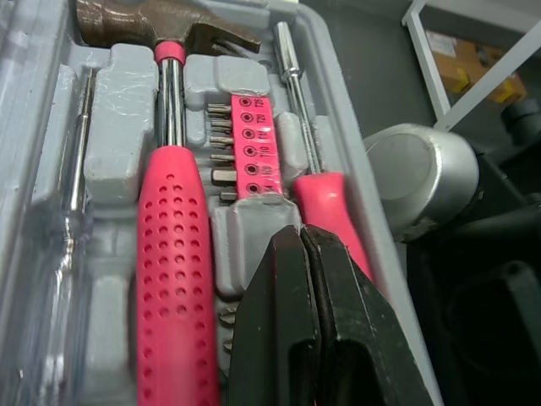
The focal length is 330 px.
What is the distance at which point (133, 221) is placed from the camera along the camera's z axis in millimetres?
104

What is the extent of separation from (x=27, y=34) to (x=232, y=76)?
0.071 metres

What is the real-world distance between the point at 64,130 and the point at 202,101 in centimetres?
4.7

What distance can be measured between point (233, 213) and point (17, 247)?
0.194 feet

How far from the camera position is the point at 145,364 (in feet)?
0.266

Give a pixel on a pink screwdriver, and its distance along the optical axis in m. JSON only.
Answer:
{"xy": [325, 204], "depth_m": 0.113}

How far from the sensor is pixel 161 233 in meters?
0.095

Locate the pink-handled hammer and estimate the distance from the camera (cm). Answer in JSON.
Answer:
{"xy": [173, 245], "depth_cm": 9.3}

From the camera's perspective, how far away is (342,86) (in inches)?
5.66

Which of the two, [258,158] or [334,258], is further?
[258,158]

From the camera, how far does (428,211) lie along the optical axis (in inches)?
9.46

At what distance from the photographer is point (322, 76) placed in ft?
0.472

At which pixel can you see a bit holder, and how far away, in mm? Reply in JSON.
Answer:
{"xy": [251, 144], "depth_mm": 119}

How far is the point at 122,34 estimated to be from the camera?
0.440 feet

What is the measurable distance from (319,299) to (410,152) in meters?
0.220

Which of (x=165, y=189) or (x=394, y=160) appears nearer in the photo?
(x=165, y=189)

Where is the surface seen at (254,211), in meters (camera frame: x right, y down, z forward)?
(-0.005, 0.002, 0.103)

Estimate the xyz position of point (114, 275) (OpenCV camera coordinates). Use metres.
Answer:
(-0.045, 0.020, 0.094)

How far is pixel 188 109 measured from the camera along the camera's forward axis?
125 millimetres

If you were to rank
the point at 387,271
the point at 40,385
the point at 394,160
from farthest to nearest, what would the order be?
1. the point at 394,160
2. the point at 387,271
3. the point at 40,385
